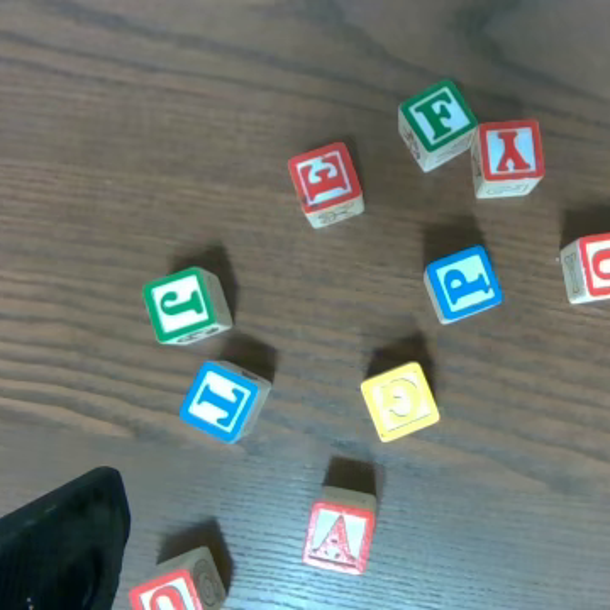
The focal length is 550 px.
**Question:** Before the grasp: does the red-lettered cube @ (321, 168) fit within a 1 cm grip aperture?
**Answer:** no

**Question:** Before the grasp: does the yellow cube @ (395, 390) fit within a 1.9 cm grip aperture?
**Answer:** no

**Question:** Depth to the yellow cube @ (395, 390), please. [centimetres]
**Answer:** 26.2 cm

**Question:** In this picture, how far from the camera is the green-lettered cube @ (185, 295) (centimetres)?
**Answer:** 26.6 cm

